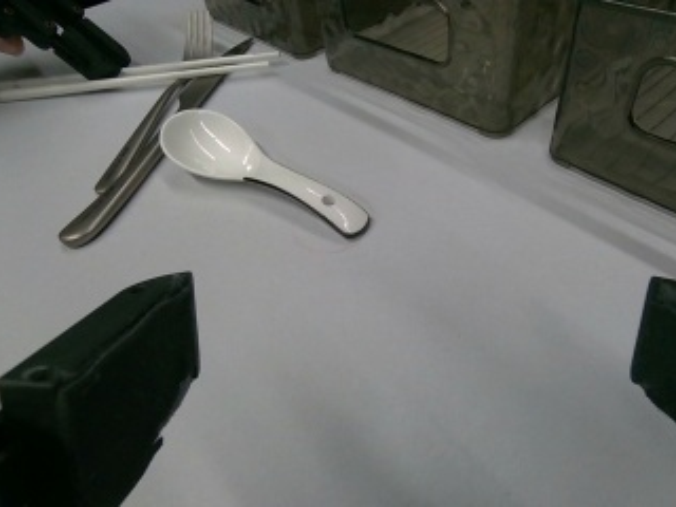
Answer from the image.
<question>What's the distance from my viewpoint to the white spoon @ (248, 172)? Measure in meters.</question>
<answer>0.239</answer>
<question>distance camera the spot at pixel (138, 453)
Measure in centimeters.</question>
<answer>7.3</answer>
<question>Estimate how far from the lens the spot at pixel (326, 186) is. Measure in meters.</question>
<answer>0.220</answer>
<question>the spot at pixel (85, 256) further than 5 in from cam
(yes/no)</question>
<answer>yes</answer>
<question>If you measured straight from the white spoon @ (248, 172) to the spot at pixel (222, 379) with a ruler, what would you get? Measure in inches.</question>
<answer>4.3</answer>
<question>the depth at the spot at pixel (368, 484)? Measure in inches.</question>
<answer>5.4</answer>
